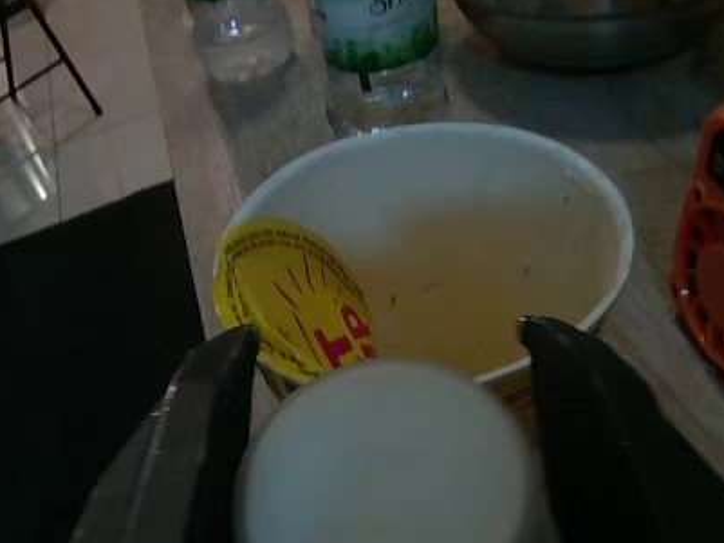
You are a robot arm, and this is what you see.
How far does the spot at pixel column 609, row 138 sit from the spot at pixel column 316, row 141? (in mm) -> Close to 150 millimeters.
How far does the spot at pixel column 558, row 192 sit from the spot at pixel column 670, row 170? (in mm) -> Close to 168 millimeters.
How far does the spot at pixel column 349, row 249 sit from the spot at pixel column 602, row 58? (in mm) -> Close to 230 millimeters.
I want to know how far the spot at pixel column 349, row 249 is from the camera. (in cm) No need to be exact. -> Somewhere near 21 centimeters.
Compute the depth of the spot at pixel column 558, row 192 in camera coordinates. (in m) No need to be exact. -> Its depth is about 0.18 meters.
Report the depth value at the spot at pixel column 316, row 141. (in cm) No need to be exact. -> About 40 centimeters.
